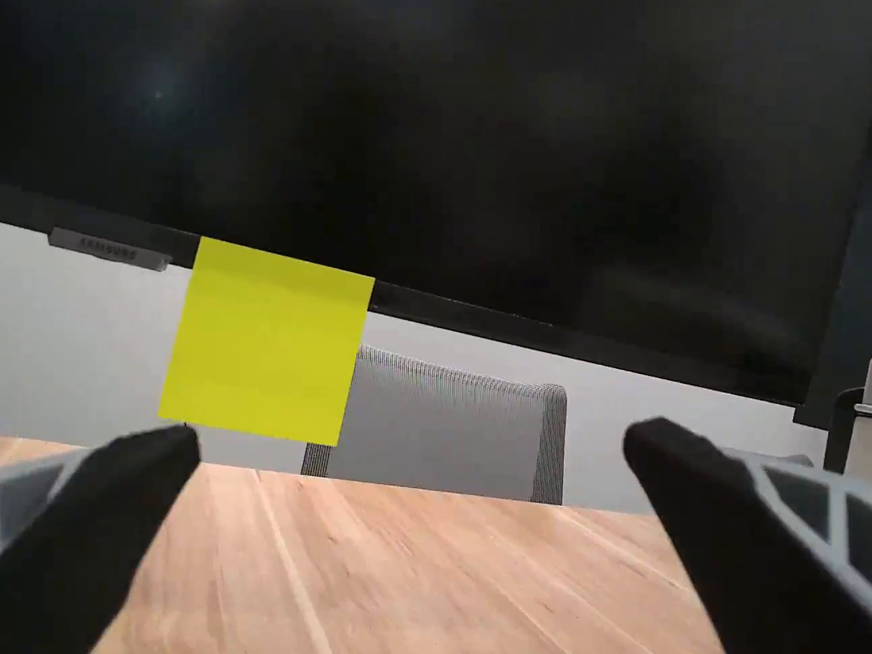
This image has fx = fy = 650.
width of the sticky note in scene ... 8 cm
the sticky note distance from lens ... 27 cm
